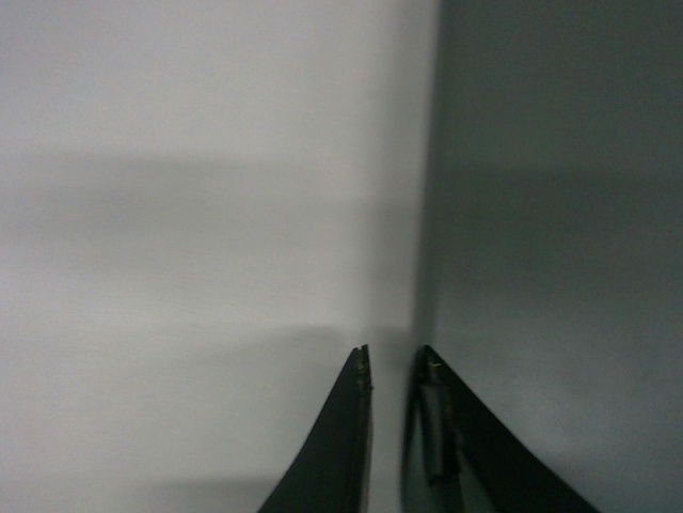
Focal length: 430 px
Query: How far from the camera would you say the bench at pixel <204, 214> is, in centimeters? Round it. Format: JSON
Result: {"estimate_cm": 11}
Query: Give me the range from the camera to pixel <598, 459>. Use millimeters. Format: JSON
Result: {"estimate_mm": 104}
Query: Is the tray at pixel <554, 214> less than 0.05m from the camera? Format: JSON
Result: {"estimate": false}
